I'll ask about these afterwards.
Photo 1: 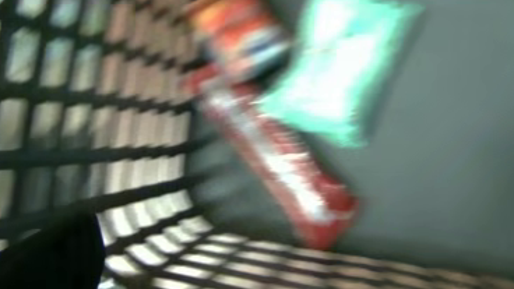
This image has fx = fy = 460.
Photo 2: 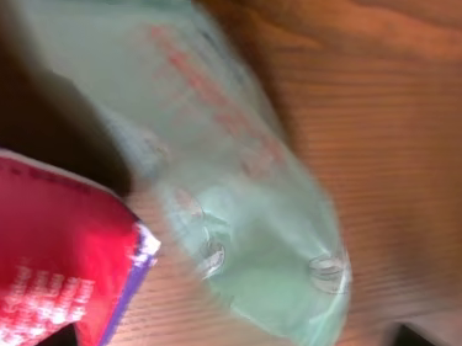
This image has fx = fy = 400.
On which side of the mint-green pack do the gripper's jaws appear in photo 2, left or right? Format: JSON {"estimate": "right"}
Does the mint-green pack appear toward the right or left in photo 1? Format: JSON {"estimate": "right"}
